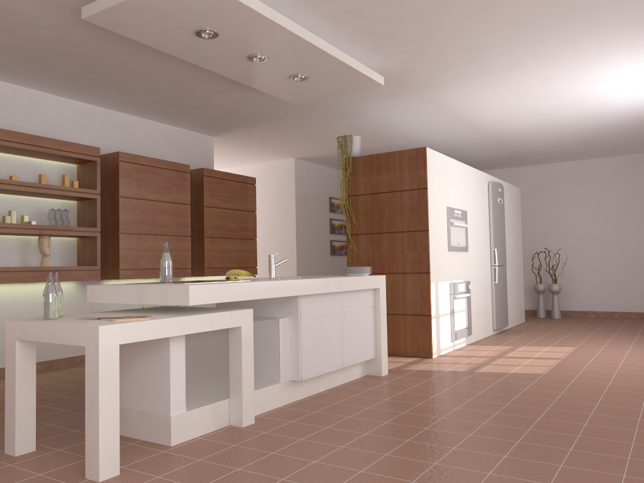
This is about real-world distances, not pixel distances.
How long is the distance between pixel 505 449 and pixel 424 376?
69.5 inches

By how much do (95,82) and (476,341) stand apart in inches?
185

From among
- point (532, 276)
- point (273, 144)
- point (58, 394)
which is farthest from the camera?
point (532, 276)

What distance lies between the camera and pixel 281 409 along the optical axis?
3.46 m

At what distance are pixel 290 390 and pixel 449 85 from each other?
3114 mm

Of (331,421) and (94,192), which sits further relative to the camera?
(94,192)

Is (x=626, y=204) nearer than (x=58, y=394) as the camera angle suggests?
No

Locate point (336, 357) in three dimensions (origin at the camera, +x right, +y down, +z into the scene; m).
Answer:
(0.10, 0.82, 3.92)

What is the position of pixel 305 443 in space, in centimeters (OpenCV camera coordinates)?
(-8, 100, 278)

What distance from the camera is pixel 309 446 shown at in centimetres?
272

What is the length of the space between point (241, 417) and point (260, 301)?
0.89 metres

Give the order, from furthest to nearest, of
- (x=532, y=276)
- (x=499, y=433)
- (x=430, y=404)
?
(x=532, y=276) → (x=430, y=404) → (x=499, y=433)

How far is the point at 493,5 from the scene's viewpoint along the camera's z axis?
351 cm

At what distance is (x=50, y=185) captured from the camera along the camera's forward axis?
183 inches

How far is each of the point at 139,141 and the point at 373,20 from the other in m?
3.18

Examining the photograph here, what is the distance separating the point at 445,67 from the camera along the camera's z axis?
15.1 ft

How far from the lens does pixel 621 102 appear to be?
5.71 metres

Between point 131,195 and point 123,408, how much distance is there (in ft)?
9.21

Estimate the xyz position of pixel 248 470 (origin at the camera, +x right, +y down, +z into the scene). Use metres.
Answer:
(-0.32, 0.99, 2.41)

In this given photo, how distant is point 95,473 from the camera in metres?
2.33

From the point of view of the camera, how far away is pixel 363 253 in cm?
564

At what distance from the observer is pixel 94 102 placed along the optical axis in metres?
5.36

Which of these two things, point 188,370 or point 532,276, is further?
point 532,276
